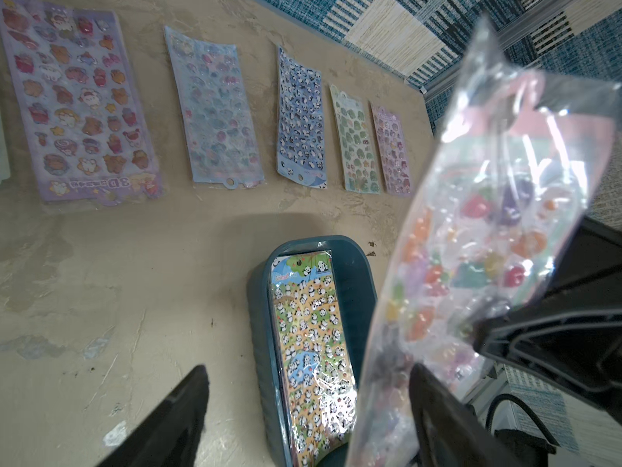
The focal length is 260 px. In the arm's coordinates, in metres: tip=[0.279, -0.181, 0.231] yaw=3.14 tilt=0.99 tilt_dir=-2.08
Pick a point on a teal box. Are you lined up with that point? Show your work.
Teal box: pixel (261, 290)
Spot straight below the gripper: (180, 346)
Gap right in the picture ≈ 0.060 m
Gap up in the picture ≈ 0.051 m
Picture right, in the arm's axes = (cos(yaw), sin(yaw)) = (cos(3.14), sin(3.14)) = (-1.000, 0.002)
Picture up, in the arm's axes = (-sin(yaw), cos(yaw)) = (-0.002, -1.000)
Move = gap right * picture right + gap up * picture up = 0.060 * (-1.000, 0.002) + 0.051 * (-0.002, -1.000) = (-0.060, -0.051) m
Target = tip + move = (0.279, -0.181) + (-0.060, -0.051) = (0.219, -0.232) m
Distance to move = sqrt((-0.060)^2 + (-0.051)^2) = 0.079 m
Lined up (within 0.02 m)? 0.079 >= 0.02, so no
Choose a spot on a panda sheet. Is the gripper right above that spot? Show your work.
Panda sheet: pixel (310, 322)
Spot straight below the gripper: (180, 346)
Gap right in the picture ≈ 0.144 m
Gap up in the picture ≈ 0.022 m
Picture right, in the arm's axes = (cos(yaw), sin(yaw)) = (cos(3.14), sin(3.14)) = (-1.000, 0.002)
Picture up, in the arm's axes = (-sin(yaw), cos(yaw)) = (-0.002, -1.000)
Move = gap right * picture right + gap up * picture up = 0.144 * (-1.000, 0.002) + 0.022 * (-0.002, -1.000) = (-0.144, -0.022) m
Target = tip + move = (0.279, -0.181) + (-0.144, -0.022) = (0.135, -0.203) m
Distance to move = sqrt((-0.144)^2 + (-0.022)^2) = 0.146 m
Lined up (within 0.02 m)? 0.146 >= 0.02, so no
